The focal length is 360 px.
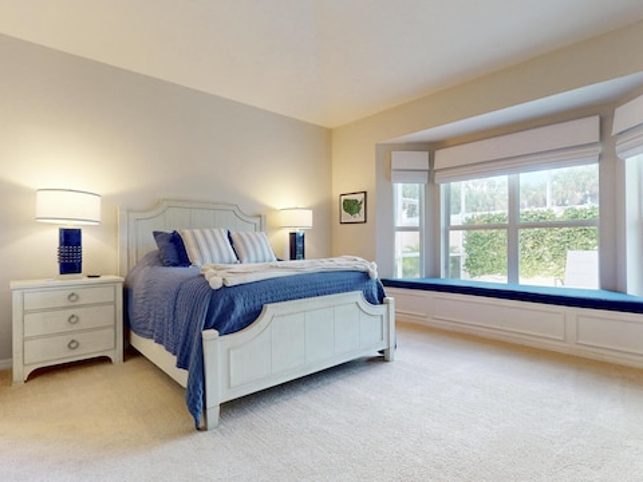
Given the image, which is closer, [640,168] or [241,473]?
[241,473]

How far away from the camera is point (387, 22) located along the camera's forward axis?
10.0 ft

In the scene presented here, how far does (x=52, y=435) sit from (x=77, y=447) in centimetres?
22

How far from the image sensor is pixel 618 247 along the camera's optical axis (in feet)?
9.77

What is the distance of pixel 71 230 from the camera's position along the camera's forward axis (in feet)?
9.64

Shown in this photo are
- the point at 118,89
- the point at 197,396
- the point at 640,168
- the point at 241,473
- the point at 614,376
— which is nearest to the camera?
the point at 241,473

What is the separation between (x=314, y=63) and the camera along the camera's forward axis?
3842 millimetres

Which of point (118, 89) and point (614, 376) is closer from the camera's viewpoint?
point (614, 376)

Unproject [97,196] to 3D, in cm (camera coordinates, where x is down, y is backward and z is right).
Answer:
(-34, -293, -167)

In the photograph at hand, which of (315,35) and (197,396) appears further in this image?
(315,35)

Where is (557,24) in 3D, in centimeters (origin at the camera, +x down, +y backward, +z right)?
(-165, -255, 180)

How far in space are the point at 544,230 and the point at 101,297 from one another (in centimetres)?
404

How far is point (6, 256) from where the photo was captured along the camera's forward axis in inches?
116

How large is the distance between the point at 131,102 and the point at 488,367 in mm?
3775

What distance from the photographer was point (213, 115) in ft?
12.9

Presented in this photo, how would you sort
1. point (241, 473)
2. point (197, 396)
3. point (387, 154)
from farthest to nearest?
point (387, 154) > point (197, 396) > point (241, 473)

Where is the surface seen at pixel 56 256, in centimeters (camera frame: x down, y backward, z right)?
(12, -311, -207)

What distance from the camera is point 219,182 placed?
4.00 metres

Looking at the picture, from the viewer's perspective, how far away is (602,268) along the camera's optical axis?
10.1ft

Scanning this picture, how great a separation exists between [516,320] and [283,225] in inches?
105

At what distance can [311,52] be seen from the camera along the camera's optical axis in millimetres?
3717

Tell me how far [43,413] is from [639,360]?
3.86 metres

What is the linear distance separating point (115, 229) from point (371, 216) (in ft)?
8.72
